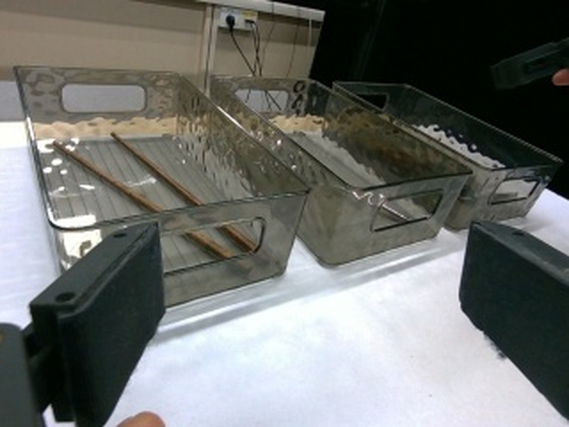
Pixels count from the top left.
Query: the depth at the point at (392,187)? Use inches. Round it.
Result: 11in
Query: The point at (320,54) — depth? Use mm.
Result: 1528mm
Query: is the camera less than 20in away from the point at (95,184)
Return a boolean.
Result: True
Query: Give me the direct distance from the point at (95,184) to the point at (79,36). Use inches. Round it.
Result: 42in
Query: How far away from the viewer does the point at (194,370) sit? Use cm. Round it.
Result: 21cm
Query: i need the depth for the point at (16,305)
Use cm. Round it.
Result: 23cm
